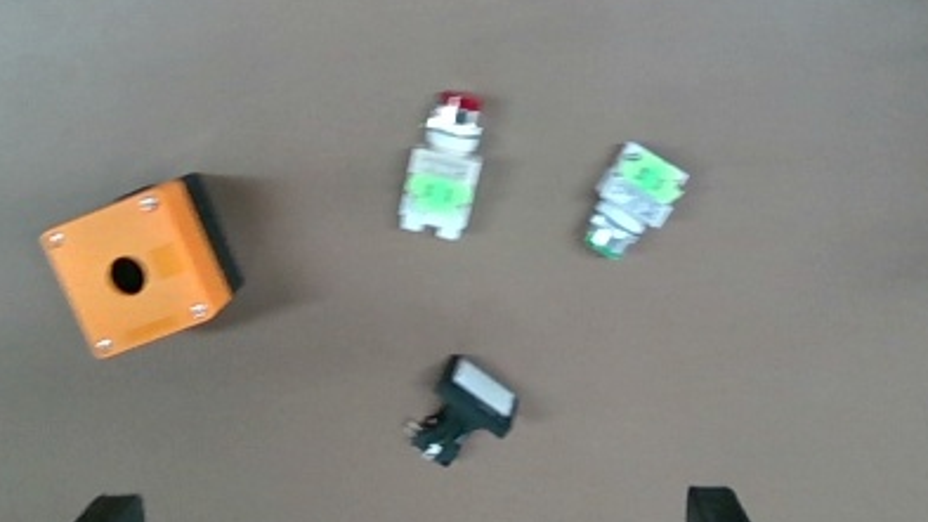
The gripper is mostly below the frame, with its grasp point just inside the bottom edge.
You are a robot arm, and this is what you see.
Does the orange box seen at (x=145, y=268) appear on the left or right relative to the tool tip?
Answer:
Left.
